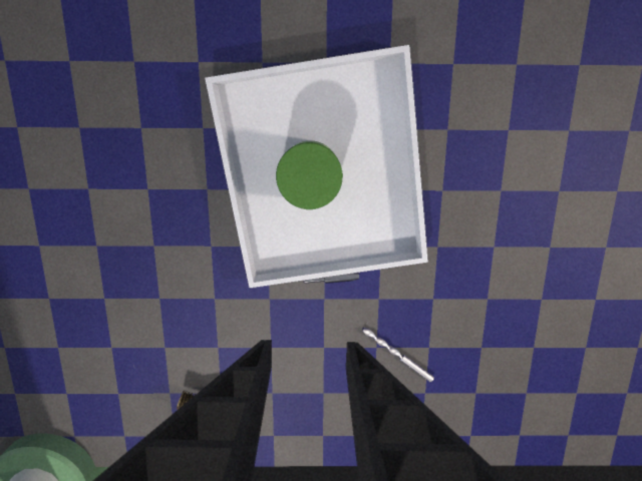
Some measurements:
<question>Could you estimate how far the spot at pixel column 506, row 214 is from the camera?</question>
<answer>33.1cm.</answer>
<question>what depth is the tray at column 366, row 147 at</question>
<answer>31.3cm.</answer>
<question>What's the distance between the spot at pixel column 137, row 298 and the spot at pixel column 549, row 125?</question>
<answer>36.2cm.</answer>
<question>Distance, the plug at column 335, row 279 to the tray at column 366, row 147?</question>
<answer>10.9cm.</answer>
